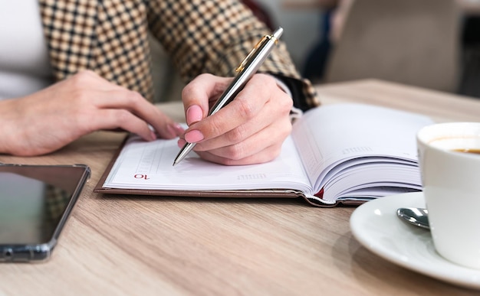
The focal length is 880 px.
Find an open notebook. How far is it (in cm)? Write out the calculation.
Position in the image: (299, 168)
Endpoints: (99, 182), (414, 150)
Apparent span = sqrt((414 - 99)^2 + (182 - 150)^2) = 317 px
Physical span ≈ 23.2 cm
Depth = focal length * physical span / apparent span = 880 * 23.2 / 317 = 64.4 cm
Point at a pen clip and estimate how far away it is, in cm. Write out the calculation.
Position in the image: (254, 51)
Endpoints: (235, 70), (272, 34)
Apparent span = sqrt((272 - 235)^2 + (70 - 34)^2) = 52 px
Physical span ≈ 3.9 cm
Depth = focal length * physical span / apparent span = 880 * 3.9 / 52 = 66.0 cm
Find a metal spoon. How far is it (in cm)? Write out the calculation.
Position in the image: (415, 216)
Endpoints: (396, 210), (428, 221)
Apparent span = sqrt((428 - 396)^2 + (221 - 210)^2) = 34 px
Physical span ≈ 2.1 cm
Depth = focal length * physical span / apparent span = 880 * 2.1 / 34 = 54.4 cm
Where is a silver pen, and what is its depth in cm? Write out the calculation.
Position in the image: (239, 79)
Endpoints: (173, 164), (281, 27)
Apparent span = sqrt((281 - 173)^2 + (164 - 27)^2) = 174 px
Physical span ≈ 12.9 cm
Depth = focal length * physical span / apparent span = 880 * 12.9 / 174 = 65.2 cm
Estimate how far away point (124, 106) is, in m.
0.73
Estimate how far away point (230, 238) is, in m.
0.56
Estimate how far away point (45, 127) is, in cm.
70.9
